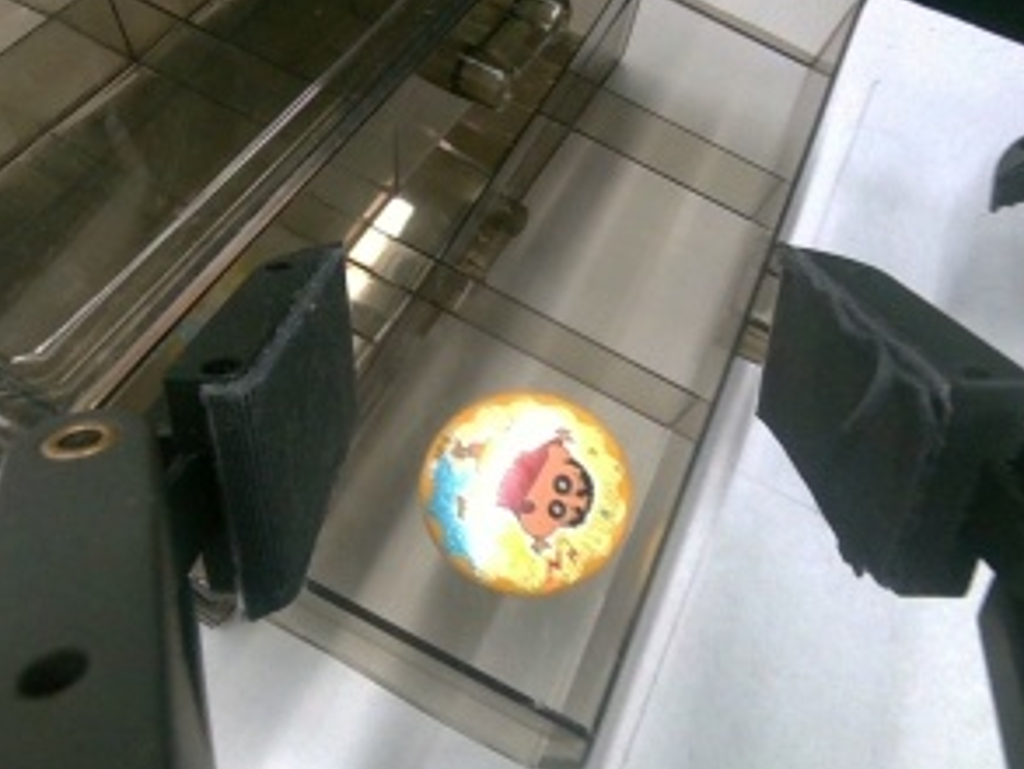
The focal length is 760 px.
Operator: Does the round cartoon badge fit in 7cm of space side to side?
Robot: Yes.
Operator: Need depth of the round cartoon badge from the camera. (Unit: centimeters) Reply in plain English.
Robot: Its depth is about 15.6cm.
